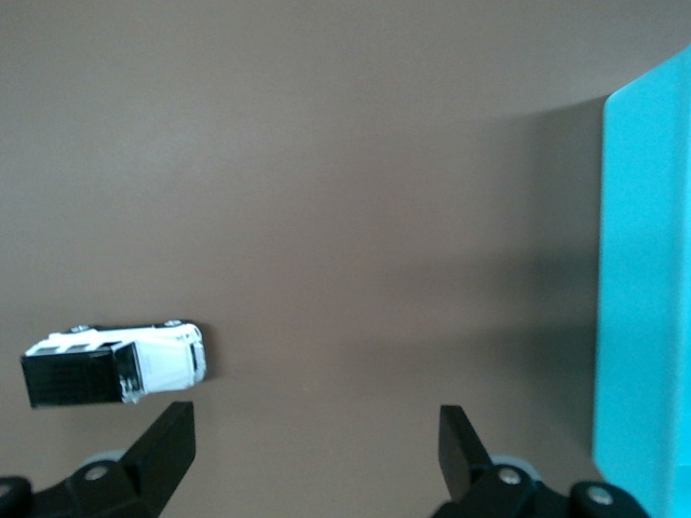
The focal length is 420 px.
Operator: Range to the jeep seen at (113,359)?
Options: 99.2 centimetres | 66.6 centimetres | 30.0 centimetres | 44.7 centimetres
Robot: 30.0 centimetres
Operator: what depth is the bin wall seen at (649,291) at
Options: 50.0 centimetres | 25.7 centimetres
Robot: 25.7 centimetres
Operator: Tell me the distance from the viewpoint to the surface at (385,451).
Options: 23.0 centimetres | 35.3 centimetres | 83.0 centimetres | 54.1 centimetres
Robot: 35.3 centimetres
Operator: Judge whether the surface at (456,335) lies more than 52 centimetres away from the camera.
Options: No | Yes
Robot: No
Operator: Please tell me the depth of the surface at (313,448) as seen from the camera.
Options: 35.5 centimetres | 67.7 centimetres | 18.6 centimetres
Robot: 35.5 centimetres
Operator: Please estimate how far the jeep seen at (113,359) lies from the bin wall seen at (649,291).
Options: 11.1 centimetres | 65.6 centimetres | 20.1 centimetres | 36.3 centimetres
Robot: 36.3 centimetres
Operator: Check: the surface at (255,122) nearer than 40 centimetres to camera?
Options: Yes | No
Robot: Yes
